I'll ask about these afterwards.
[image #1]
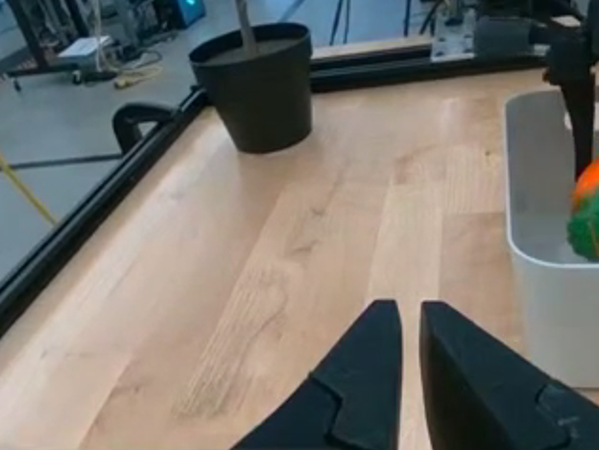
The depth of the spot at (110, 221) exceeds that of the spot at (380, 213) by 93 millimetres.
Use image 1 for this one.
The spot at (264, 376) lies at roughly 347 millimetres from the camera.
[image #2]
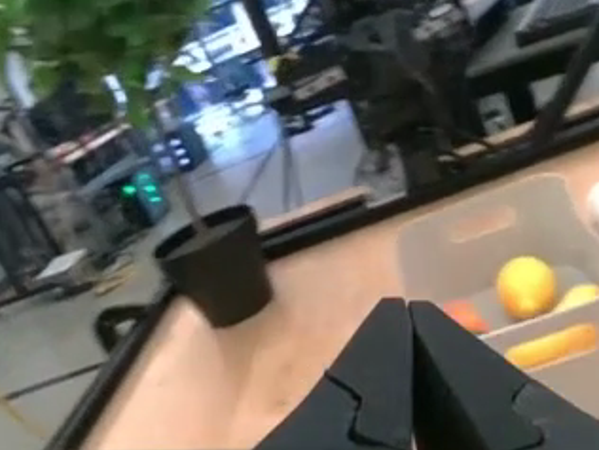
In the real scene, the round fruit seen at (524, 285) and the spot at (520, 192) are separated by 86 millimetres, point to point.
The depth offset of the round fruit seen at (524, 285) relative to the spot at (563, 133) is -290 millimetres.
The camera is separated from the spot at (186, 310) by 751 millimetres.
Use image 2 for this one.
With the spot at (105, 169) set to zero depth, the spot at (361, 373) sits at -4794 millimetres.
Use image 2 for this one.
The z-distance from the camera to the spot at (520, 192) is 455 millimetres.
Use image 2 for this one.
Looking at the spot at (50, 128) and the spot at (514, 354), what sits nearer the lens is the spot at (514, 354).
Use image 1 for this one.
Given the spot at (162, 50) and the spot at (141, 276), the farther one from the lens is the spot at (162, 50).
